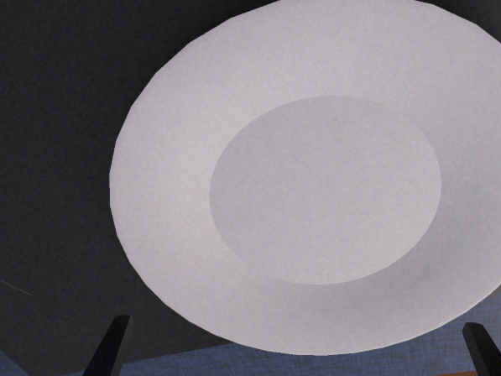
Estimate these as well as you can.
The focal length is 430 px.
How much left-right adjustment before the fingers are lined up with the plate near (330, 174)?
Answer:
right 21 mm
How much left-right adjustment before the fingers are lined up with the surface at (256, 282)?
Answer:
left 18 mm
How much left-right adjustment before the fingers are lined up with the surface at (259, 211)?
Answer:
left 15 mm
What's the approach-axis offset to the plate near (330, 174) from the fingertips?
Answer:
97 mm
